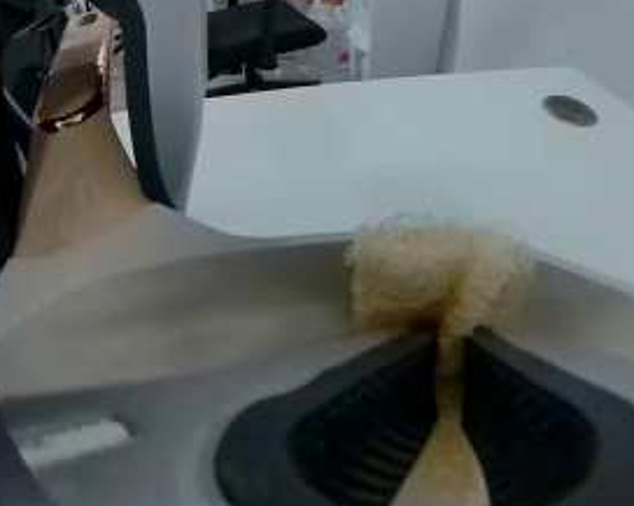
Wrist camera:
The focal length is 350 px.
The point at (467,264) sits 8.8 centimeters from the camera.
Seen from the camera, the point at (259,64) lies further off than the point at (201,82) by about 106.7 centimeters.
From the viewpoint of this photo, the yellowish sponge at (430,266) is 9.2 centimeters away.
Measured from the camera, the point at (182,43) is 10.5 centimeters away.
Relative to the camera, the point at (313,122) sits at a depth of 32.1 centimeters.
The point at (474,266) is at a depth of 8.7 centimeters.
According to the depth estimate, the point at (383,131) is 30.8 centimeters from the camera.
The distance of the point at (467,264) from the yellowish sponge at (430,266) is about 1.0 centimeters.
